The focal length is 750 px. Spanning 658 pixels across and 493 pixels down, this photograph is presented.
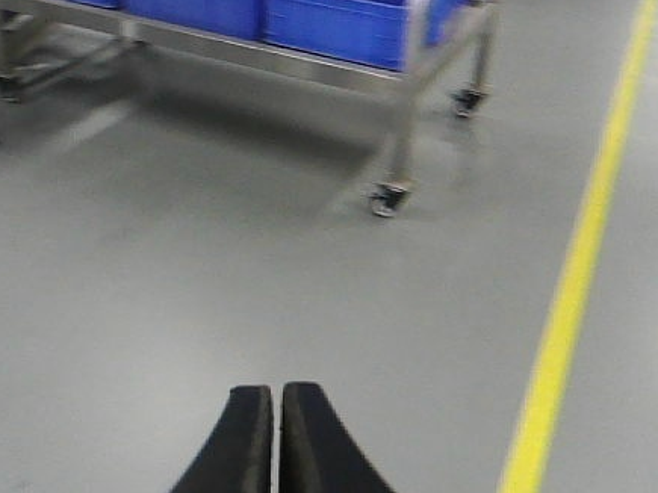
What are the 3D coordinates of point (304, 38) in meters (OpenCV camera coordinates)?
(-0.059, -0.504, 1.818)

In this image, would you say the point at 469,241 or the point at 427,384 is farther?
the point at 469,241

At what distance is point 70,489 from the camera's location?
119.0 centimetres

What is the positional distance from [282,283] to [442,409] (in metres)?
0.469

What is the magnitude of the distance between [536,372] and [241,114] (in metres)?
1.331

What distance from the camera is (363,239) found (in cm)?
183.8

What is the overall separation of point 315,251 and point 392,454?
612mm

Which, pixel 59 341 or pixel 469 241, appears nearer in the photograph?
pixel 59 341

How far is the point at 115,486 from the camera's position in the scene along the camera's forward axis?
1199mm

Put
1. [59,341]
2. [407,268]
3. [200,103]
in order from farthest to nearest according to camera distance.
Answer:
[200,103] → [407,268] → [59,341]

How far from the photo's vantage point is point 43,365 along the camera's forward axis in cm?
142.0

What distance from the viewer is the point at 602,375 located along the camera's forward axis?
1.484 m

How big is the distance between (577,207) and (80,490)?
1424 millimetres

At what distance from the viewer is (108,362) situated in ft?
4.711

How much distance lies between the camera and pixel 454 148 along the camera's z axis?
7.493 feet

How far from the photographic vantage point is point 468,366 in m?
1.490

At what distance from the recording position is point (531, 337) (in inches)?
62.06

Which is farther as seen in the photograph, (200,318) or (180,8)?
(180,8)

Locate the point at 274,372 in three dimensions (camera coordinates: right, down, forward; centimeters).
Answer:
(-10.5, 24.5, 144.2)

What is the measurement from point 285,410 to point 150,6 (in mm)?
2016

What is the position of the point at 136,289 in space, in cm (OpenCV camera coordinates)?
(-42.4, 9.6, 162.8)

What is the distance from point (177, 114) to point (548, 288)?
4.227ft

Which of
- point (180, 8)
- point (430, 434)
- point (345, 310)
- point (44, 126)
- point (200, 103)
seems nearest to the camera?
point (430, 434)
